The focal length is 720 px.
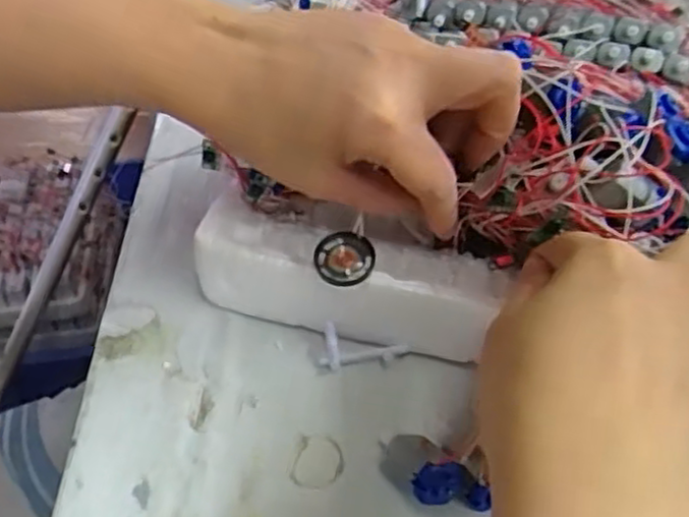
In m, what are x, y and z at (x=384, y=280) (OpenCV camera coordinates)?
(0.017, 0.009, 0.308)

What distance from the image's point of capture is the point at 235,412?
0.30 meters

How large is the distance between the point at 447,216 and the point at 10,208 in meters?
0.86

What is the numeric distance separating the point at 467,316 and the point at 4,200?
35.06 inches

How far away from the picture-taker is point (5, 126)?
204.7 cm

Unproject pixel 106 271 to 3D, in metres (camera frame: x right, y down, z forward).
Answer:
(-0.340, 0.018, 1.020)

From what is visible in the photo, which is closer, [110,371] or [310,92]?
[310,92]

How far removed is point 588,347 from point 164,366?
19.2 centimetres

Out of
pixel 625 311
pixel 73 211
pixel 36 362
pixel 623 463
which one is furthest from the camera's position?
pixel 36 362

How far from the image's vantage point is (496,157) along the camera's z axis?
0.983 ft

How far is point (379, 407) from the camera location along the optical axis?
0.30 metres

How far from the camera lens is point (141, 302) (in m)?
0.34

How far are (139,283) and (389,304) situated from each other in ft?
0.43

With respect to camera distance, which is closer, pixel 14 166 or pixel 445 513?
pixel 445 513

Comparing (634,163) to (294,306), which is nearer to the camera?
(634,163)

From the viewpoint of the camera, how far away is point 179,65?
0.27m

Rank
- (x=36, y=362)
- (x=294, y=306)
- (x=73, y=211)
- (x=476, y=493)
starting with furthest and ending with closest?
(x=36, y=362) → (x=73, y=211) → (x=294, y=306) → (x=476, y=493)

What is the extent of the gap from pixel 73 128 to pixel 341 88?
194.7cm

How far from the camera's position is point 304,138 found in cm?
27.3

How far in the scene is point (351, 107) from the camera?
25.9 centimetres

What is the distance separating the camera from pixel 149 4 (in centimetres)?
27.5

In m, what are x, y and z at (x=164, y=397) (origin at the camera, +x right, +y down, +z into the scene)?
(-0.076, 0.059, 0.303)

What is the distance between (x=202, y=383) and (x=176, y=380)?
0.01m
